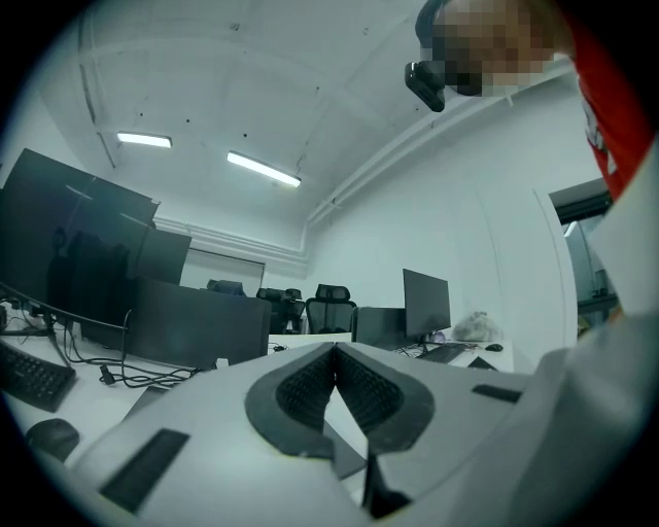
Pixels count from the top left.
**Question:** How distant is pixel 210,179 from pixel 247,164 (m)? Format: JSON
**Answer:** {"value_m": 1.60}

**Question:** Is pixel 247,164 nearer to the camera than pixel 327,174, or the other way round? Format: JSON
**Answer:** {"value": "pixel 247,164"}

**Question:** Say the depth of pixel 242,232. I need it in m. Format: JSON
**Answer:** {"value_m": 2.96}

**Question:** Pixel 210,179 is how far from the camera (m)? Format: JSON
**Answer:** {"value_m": 2.64}

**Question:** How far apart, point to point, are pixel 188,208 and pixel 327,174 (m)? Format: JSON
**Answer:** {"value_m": 2.90}

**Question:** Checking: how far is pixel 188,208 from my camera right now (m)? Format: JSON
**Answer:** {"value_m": 2.43}

